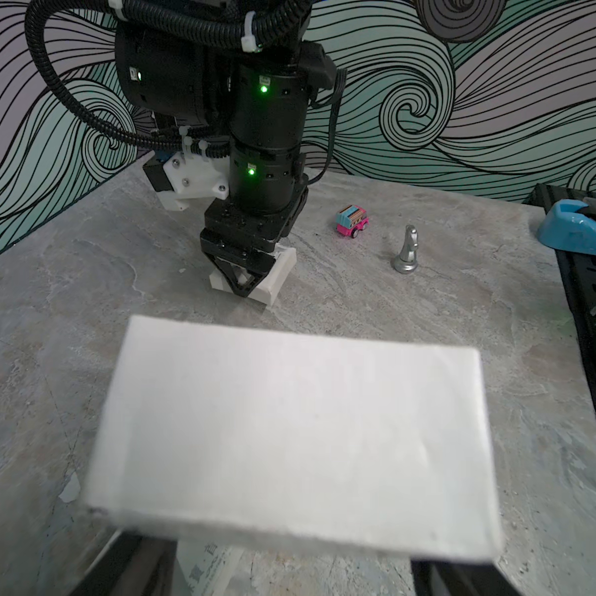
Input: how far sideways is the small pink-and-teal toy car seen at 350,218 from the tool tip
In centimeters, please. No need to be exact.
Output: 8 to the right
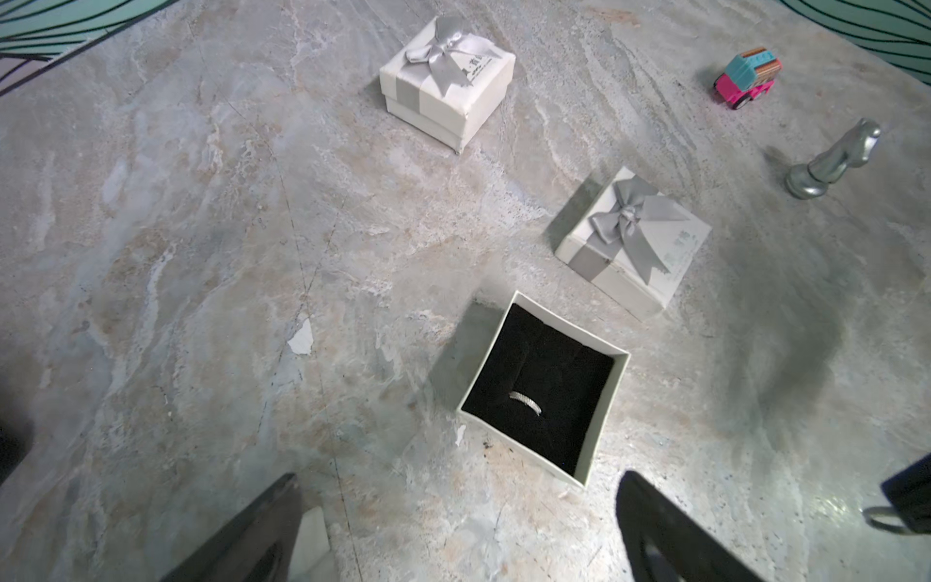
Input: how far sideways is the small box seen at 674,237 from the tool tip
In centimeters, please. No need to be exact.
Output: 14 to the right
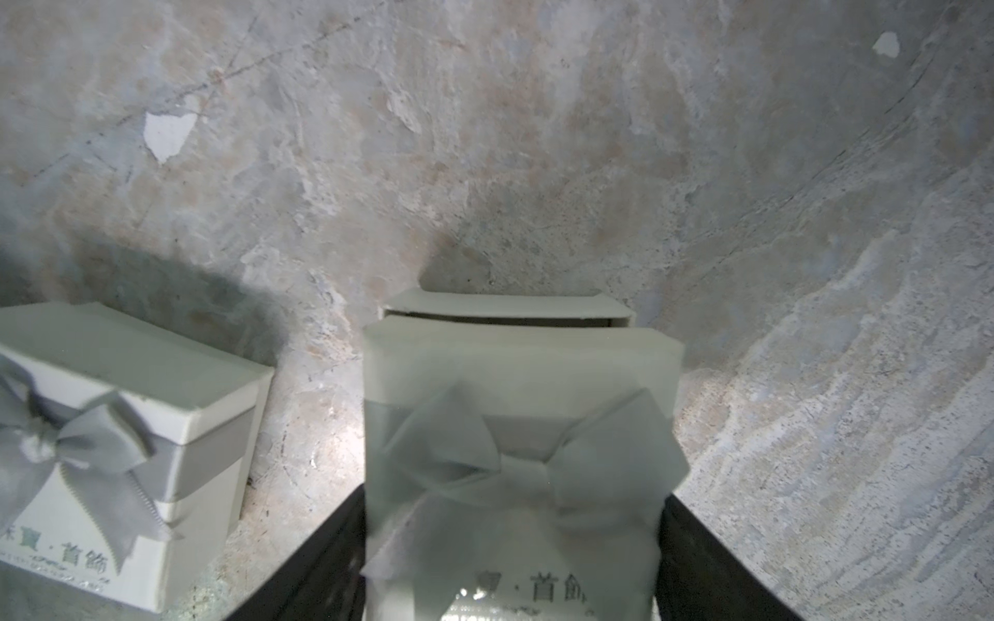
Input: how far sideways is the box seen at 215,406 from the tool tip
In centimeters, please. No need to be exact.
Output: 9 to the left
